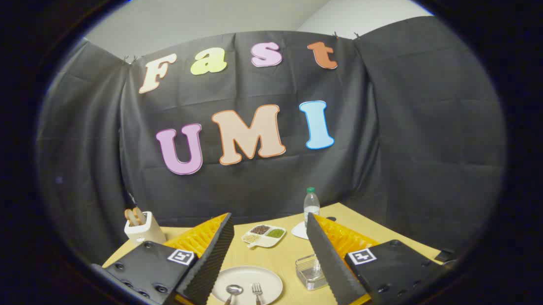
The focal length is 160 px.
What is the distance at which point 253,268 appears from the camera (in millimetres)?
351

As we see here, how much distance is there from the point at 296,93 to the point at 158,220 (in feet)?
4.14

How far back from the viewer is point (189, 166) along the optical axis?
31.77 inches

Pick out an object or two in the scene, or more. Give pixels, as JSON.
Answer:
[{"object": "plate", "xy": [267, 279]}]

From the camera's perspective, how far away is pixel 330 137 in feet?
2.96

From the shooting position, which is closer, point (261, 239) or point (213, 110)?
point (261, 239)

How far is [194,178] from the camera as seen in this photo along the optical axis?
81.0 centimetres

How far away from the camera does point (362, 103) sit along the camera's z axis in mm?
847

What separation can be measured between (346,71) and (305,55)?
0.30 meters

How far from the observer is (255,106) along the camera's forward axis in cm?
85.0

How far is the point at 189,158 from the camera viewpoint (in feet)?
2.65

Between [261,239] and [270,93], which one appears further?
[270,93]

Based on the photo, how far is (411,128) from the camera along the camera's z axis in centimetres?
63.4

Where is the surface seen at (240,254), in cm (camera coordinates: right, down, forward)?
(-11.9, 42.8, 47.3)

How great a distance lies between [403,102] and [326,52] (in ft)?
2.16

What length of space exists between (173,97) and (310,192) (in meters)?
0.95

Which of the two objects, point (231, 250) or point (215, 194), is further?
point (215, 194)

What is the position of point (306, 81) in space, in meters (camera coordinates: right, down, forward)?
(0.210, -0.496, 0.879)
